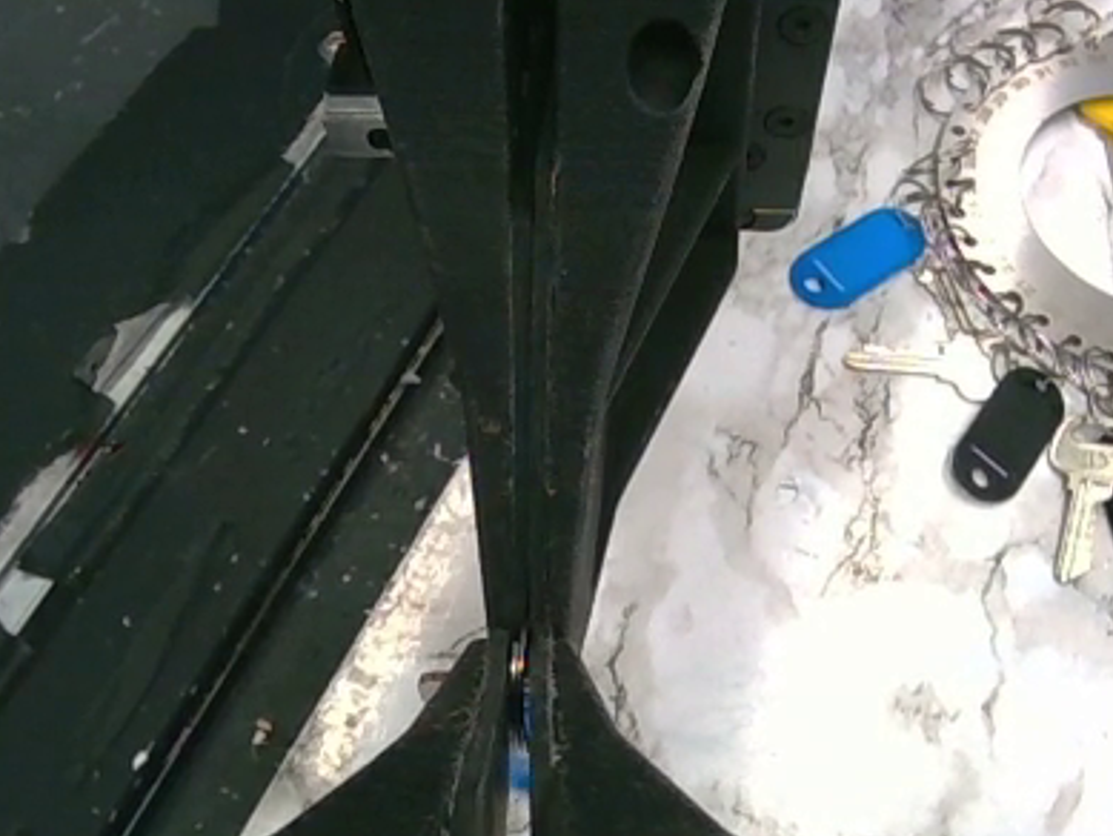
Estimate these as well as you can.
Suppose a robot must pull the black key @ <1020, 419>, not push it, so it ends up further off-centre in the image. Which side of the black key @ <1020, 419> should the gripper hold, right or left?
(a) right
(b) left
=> a
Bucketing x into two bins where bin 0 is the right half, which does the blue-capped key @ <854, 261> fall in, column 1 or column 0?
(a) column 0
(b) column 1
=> a
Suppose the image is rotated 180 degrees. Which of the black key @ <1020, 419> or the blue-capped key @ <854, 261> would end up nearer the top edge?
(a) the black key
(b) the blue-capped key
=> a
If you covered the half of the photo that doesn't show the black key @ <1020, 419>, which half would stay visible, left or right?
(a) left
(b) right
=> b
